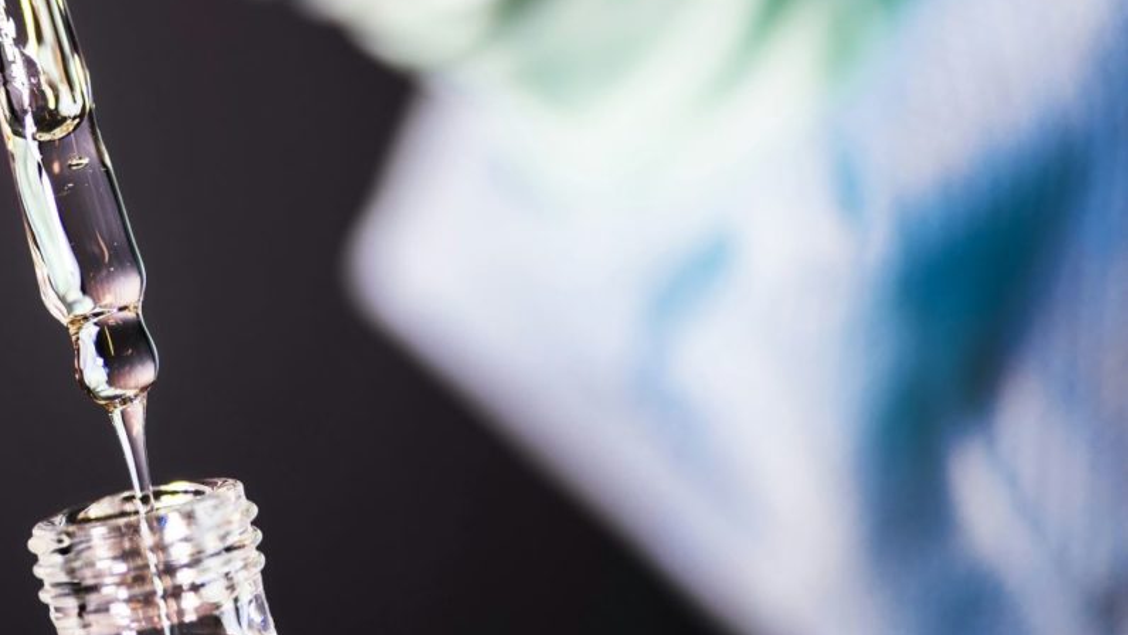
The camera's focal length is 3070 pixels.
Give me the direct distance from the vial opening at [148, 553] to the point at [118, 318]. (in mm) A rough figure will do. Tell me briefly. About 15 millimeters.
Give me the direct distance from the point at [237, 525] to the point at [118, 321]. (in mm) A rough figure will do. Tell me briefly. About 14 millimeters.
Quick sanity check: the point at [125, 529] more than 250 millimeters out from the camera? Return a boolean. false
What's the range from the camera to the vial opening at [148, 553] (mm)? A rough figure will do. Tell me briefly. Close to 154 millimeters.
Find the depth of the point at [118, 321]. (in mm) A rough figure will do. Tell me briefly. 163 millimeters, roughly.
